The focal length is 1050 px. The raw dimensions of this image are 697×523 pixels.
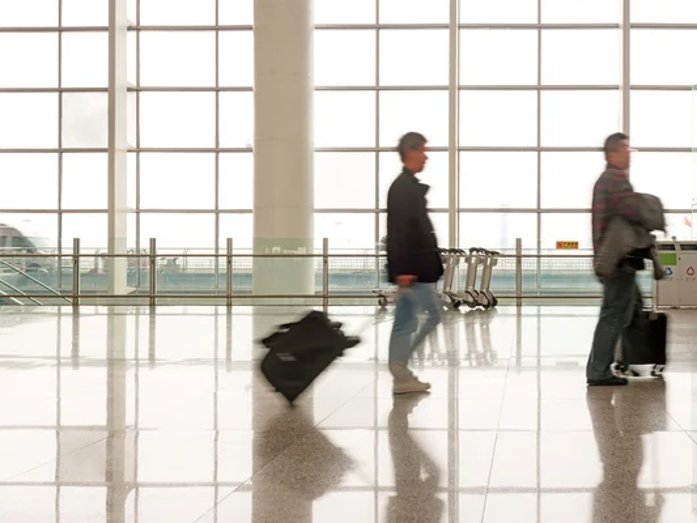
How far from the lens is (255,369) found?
8475 millimetres

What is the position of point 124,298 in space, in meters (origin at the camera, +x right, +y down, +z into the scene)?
(-4.30, 0.72, 20.24)

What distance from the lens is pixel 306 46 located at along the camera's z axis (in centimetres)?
2317

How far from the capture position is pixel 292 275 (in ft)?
67.6

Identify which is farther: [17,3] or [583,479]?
[17,3]

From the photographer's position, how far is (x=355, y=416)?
6.01 m

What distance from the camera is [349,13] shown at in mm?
24313

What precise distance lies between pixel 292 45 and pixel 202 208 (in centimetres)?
445

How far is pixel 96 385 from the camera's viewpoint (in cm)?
741

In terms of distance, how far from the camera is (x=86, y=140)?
25020 mm

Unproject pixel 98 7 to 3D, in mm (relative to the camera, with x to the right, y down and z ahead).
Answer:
(-5903, -6011, 24848)

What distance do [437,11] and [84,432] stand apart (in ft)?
66.9

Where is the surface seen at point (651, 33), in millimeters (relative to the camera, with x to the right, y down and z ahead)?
(6881, -5176, 23872)

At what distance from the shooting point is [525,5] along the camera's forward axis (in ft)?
79.0

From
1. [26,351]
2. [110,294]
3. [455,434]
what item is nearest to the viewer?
[455,434]

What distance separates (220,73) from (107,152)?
10.5 feet

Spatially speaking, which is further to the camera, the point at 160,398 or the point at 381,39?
the point at 381,39

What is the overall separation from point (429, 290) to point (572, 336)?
5396 mm

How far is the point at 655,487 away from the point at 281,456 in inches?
65.0

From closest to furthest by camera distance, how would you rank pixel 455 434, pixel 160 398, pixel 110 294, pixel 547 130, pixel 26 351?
pixel 455 434 < pixel 160 398 < pixel 26 351 < pixel 110 294 < pixel 547 130

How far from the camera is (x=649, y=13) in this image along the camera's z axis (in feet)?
78.3

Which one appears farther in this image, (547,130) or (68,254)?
(547,130)

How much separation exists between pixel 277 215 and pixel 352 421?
1761cm
